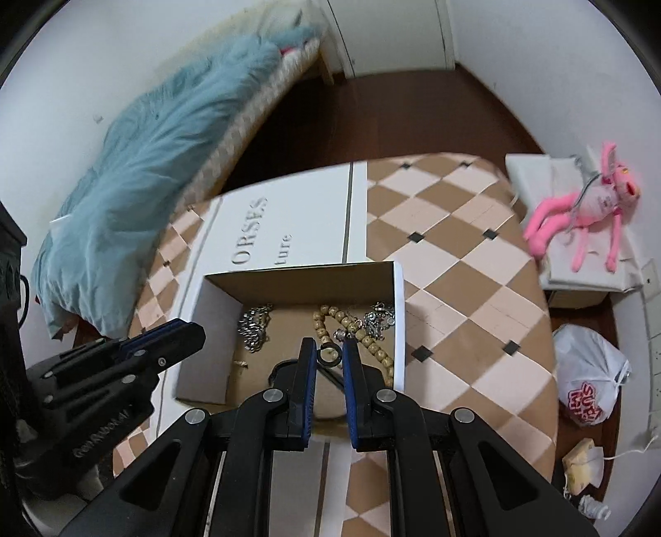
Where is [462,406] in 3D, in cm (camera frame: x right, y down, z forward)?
(10.9, 10.2, 16.9)

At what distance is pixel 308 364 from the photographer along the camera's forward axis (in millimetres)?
96

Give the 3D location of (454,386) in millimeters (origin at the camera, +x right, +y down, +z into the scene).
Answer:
(104, 86, 179)

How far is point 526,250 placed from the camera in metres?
0.205

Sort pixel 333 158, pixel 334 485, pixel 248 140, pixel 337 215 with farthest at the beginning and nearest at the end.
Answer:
1. pixel 333 158
2. pixel 248 140
3. pixel 337 215
4. pixel 334 485

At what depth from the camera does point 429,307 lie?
8.55 inches

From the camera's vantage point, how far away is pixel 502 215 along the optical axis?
23.1 cm

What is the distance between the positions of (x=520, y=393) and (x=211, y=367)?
0.283 metres

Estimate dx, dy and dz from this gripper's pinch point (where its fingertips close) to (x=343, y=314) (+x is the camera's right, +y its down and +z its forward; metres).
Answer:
(0.013, -0.007, 0.100)

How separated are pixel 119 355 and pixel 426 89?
1.894 metres

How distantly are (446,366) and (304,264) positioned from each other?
179 millimetres

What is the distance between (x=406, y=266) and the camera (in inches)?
9.55

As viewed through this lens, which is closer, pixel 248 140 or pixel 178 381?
pixel 178 381

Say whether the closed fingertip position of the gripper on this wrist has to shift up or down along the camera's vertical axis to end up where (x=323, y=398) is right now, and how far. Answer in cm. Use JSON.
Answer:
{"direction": "down", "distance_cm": 6.6}

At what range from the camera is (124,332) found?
0.326 metres

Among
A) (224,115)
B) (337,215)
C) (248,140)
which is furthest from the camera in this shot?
(248,140)

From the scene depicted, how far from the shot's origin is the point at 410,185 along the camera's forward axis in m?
0.289

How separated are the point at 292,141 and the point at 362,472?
4.814 ft

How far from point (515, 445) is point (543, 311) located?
0.408ft

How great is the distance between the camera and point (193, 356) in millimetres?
199

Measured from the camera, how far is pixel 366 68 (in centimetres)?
153.0

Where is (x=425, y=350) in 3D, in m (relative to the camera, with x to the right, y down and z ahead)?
(0.083, 0.059, 0.201)

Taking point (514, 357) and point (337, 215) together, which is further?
point (337, 215)

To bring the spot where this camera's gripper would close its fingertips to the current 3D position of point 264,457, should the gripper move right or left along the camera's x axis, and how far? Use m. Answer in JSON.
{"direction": "left", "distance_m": 0.017}

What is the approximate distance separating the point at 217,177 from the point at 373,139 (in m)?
0.834

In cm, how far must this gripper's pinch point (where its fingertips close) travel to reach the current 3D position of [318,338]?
10.6

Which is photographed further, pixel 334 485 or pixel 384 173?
pixel 384 173
